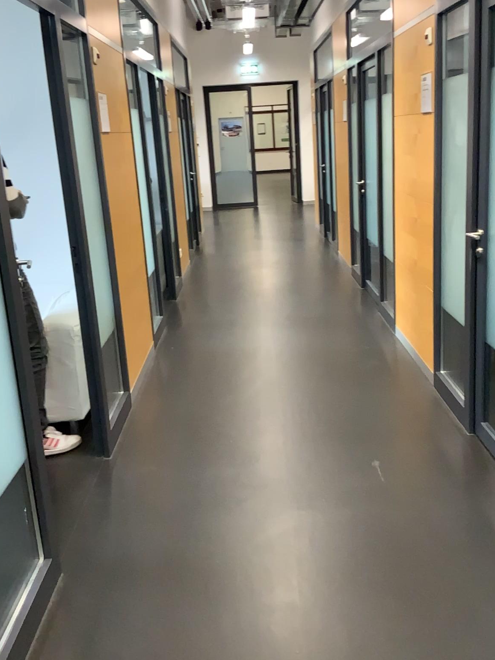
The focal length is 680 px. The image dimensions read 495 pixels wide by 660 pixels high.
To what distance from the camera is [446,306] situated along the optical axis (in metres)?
3.85

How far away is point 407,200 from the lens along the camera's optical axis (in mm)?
4359

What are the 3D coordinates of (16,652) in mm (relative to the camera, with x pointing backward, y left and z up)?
(-2112, 687, -957)

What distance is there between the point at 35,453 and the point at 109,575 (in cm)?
55

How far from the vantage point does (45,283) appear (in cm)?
418

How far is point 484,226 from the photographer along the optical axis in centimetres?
312

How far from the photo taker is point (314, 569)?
8.16ft

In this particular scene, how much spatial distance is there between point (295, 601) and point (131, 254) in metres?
2.47

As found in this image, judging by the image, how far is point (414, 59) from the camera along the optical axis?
13.2 ft

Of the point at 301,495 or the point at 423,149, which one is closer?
the point at 301,495

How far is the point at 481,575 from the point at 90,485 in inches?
68.3

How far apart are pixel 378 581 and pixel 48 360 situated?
1954 millimetres

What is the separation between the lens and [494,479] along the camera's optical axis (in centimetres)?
300

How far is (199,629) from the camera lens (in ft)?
7.35

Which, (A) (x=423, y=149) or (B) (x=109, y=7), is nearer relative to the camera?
(B) (x=109, y=7)

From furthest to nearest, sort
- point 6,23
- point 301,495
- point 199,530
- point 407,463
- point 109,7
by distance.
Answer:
point 6,23 > point 109,7 > point 407,463 > point 301,495 > point 199,530

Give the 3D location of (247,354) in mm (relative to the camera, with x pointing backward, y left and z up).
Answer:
(-4821, 1, -168)

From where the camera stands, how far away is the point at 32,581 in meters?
2.43

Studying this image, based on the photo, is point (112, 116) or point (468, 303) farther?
point (112, 116)

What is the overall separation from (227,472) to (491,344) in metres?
1.44

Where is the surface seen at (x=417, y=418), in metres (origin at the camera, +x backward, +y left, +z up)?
(-3.66, -0.91, -0.47)

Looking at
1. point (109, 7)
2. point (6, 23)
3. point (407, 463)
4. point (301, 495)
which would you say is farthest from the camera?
point (6, 23)

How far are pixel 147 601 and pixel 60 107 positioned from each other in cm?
279
